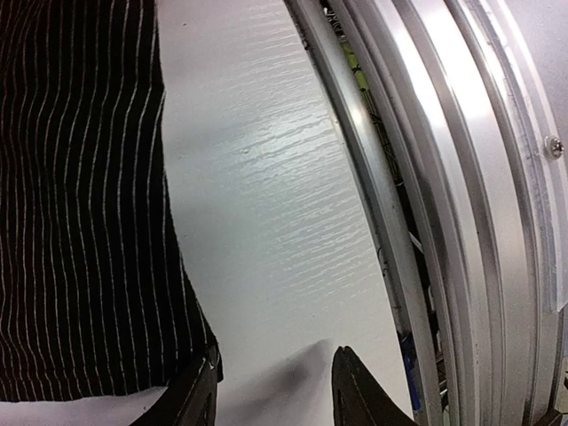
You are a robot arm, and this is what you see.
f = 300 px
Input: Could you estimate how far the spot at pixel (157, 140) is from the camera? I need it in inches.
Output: It's roughly 3.7 in from the lens.
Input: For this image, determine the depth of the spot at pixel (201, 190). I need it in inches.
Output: It's 3.8 in away.
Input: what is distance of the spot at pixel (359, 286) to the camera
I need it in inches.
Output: Roughly 4.1 in from the viewpoint.
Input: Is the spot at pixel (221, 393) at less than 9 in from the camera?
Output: yes
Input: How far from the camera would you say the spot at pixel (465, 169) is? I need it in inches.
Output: Looks like 3.9 in.
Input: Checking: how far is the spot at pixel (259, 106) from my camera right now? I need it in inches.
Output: The camera is 3.9 in from the spot at pixel (259, 106).
